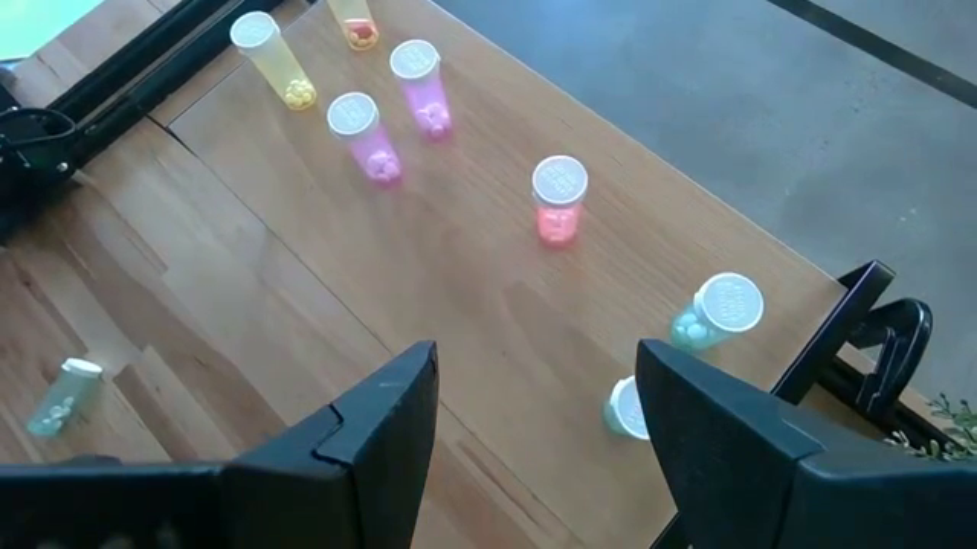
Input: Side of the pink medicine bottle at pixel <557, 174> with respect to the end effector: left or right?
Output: Right, I think.
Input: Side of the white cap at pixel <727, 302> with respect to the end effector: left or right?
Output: Right, I think.
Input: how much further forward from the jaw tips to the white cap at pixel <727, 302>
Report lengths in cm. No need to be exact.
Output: About 10 cm.
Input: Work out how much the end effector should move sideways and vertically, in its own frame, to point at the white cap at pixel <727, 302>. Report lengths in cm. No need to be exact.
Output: It's 9 cm to the right and 3 cm down.
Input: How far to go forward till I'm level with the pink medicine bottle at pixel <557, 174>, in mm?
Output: About 144 mm along the axis.
